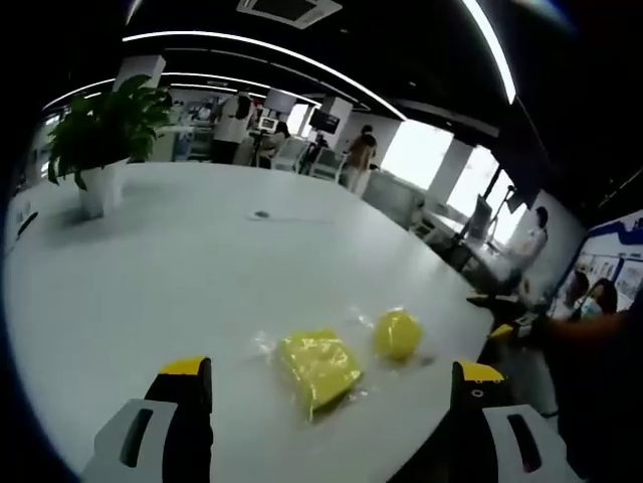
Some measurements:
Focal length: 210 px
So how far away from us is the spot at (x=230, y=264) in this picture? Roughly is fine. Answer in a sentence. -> That's 338 millimetres.
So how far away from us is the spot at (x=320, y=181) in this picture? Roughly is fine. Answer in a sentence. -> That's 1158 millimetres.
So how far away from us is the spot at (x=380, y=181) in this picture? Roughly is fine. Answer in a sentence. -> That's 1489 millimetres.
